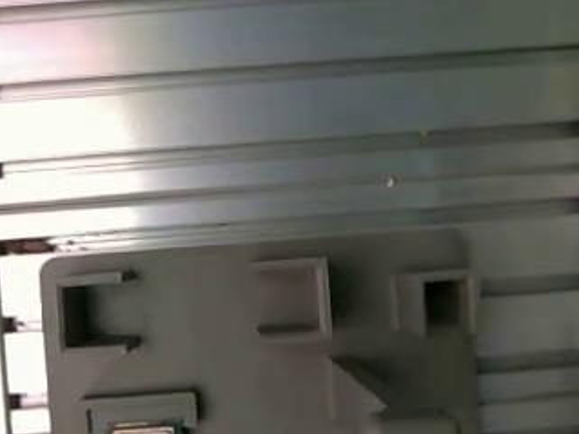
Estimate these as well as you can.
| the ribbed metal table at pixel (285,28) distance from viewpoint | 0.38 m |
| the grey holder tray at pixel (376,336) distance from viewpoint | 0.37 m |
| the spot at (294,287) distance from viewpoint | 0.36 m |
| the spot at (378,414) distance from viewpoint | 0.24 m |
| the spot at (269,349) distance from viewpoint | 0.36 m |
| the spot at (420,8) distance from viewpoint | 0.38 m |
